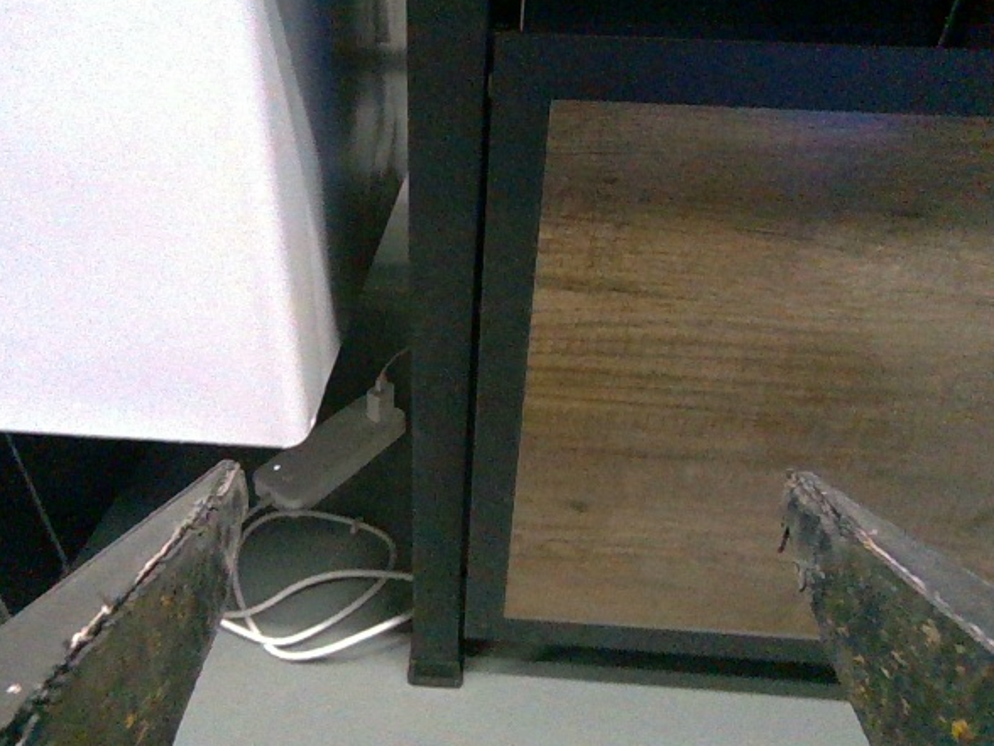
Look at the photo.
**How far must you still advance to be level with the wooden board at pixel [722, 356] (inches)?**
The wooden board at pixel [722, 356]: 10.2 in.

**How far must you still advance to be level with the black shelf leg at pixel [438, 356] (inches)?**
The black shelf leg at pixel [438, 356]: 10.4 in.

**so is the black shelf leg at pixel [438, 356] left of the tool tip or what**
Yes

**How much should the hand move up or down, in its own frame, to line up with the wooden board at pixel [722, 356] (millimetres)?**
The gripper should go 129 mm down.

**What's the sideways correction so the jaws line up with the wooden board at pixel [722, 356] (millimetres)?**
Should be 148 mm right.

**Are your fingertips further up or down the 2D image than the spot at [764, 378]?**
In the 2D image, the fingertips appear further down.

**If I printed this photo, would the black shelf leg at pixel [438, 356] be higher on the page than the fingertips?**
Yes.

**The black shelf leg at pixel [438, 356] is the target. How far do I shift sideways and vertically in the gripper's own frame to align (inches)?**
Move 0.6 in left and 5.2 in down.

